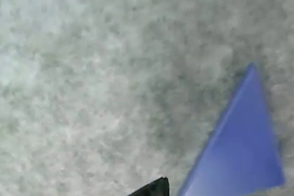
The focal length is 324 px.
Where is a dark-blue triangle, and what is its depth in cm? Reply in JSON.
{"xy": [239, 148], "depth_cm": 12.3}
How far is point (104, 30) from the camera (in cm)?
11.9
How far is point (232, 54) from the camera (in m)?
0.120
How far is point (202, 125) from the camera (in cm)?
13.0
